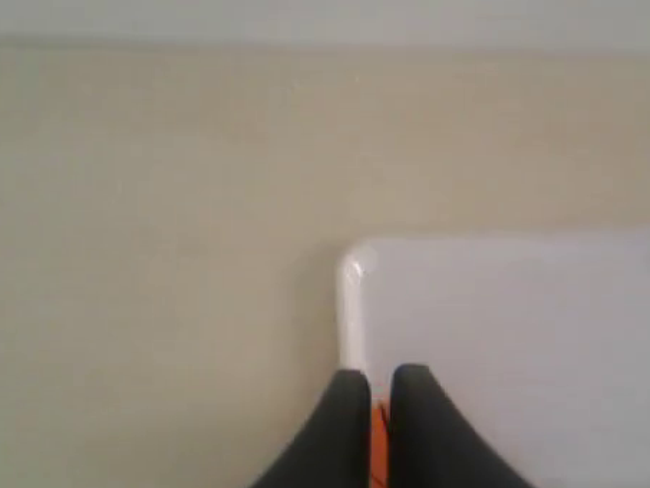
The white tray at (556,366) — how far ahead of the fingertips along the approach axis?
31.3cm

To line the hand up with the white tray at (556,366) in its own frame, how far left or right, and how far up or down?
Right by 11.4cm, down by 15.7cm

